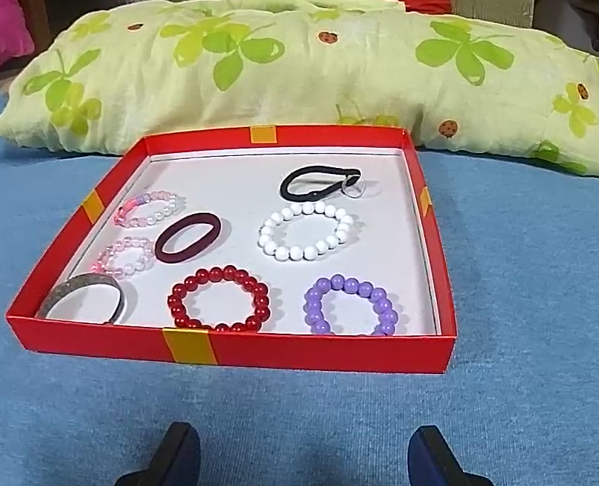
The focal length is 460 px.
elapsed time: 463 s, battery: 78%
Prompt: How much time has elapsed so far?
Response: 463 s

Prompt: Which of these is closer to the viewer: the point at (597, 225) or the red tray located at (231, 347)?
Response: red tray located at (231, 347)

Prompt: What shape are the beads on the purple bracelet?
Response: The purple beads are round.

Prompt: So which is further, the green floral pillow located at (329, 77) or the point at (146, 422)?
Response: green floral pillow located at (329, 77)

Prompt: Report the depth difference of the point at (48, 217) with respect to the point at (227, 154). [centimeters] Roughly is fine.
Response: -6

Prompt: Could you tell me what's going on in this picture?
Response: A shallow red box holding several bracelets and bands sits on a blue cloth in front of a pale green pillow with leaf and ladybug prints, with two dark gripper tips at the bottom edge.

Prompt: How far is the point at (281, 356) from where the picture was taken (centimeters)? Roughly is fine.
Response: 23

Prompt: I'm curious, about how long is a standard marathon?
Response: About 42.2 kilometres

